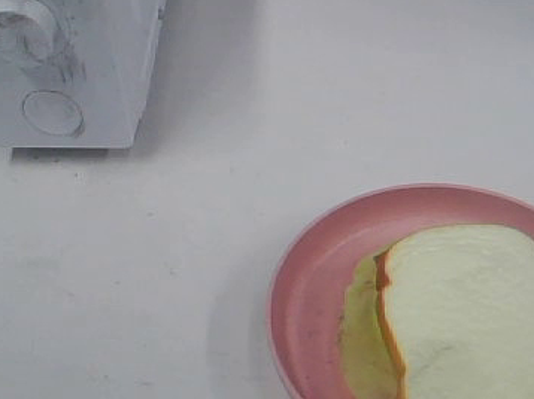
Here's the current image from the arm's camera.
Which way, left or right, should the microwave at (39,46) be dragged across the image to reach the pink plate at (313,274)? right
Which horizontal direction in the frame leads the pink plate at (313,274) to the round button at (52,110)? left
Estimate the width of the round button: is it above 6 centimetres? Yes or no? no
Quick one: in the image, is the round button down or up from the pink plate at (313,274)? up
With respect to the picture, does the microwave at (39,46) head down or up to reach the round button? down
